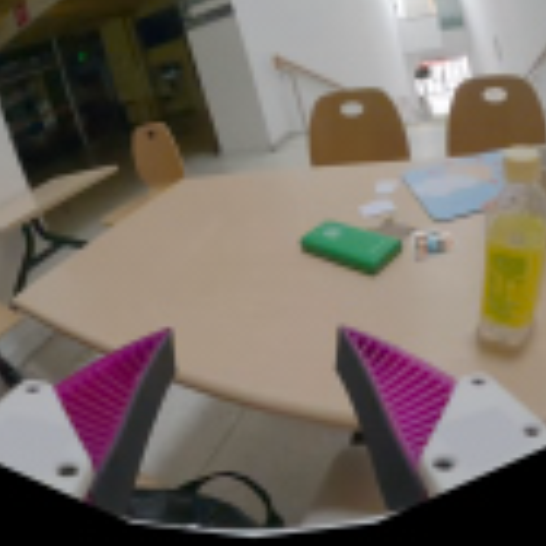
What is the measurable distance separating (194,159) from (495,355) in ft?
14.174

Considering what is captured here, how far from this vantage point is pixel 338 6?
4.571 meters

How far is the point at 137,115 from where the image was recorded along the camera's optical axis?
782.9 cm

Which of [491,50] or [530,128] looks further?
[491,50]

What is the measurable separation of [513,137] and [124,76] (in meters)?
8.523

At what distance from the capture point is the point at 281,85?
11.744ft

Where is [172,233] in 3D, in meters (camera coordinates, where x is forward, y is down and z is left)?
(0.722, -0.072, 0.194)

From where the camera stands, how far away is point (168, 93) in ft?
23.877

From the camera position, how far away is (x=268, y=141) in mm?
3596

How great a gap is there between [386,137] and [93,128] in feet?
26.106

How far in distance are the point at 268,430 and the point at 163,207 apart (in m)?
0.772

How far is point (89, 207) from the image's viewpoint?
12.433 ft

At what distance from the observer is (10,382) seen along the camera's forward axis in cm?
139.7

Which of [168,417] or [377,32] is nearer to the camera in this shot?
[168,417]

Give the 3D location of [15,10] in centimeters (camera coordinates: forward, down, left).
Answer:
(246.0, -245.2, 260.7)

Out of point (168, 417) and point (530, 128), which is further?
point (168, 417)

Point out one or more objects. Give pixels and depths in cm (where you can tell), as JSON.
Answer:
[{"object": "clear bottle", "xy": [517, 268]}, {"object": "round wooden table", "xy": [246, 294], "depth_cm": 49.7}, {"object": "pale blue sheet", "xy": [456, 198], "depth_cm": 55.3}]

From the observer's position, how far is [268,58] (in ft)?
10.997
